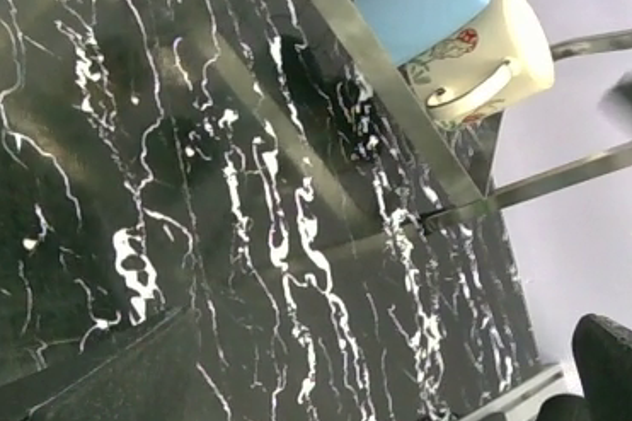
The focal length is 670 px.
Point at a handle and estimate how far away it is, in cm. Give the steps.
Position in the image: (453, 109)
Edges: (434, 110), (514, 75)
Size in the image = sqrt((514 - 434)^2 + (110 - 75)^2) = 87 px
Real size: about 7.7 cm
Depth = focal length * real size / size in the image = 670 * 7.7 / 87 = 59.3 cm
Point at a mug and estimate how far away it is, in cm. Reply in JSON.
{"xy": [496, 62], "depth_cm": 59.4}
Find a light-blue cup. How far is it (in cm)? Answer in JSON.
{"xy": [416, 4], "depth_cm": 56.0}
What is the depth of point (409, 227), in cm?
67.3
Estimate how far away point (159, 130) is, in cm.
43.9
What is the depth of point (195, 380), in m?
0.412
